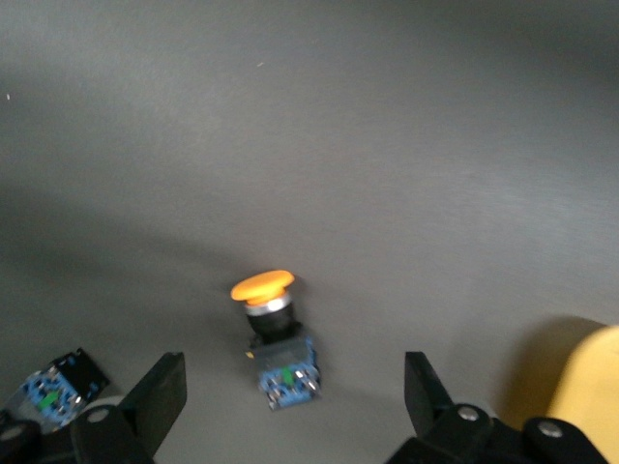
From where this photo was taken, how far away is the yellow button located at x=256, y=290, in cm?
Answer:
22.3 cm.
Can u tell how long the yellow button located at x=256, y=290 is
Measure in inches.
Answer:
1.5 in.
